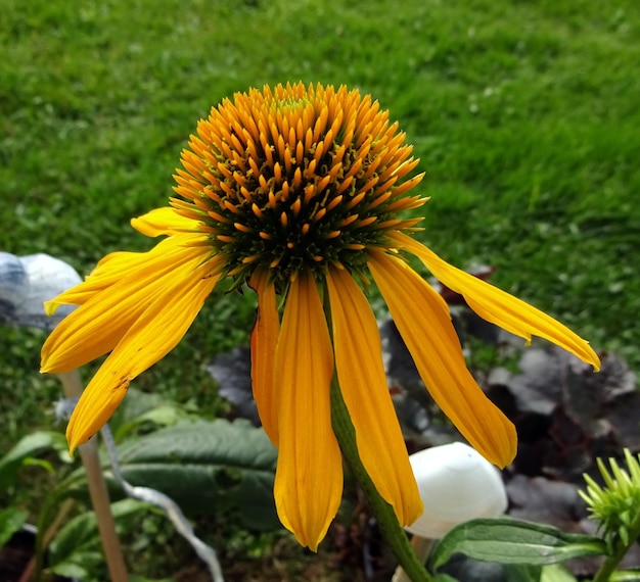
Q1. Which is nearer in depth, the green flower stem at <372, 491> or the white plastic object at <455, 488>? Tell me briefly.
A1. Closer: the green flower stem

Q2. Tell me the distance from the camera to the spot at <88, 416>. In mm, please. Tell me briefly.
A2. About 160 millimeters from the camera.

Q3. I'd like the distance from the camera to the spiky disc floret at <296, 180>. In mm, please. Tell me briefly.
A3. Looks like 172 millimeters.

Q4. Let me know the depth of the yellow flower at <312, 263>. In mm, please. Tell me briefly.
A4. Estimated at 174 millimeters.

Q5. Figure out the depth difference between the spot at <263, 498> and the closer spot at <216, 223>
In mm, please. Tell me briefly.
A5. 79 millimeters farther.

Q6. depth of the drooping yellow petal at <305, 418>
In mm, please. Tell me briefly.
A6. Looks like 159 millimeters.

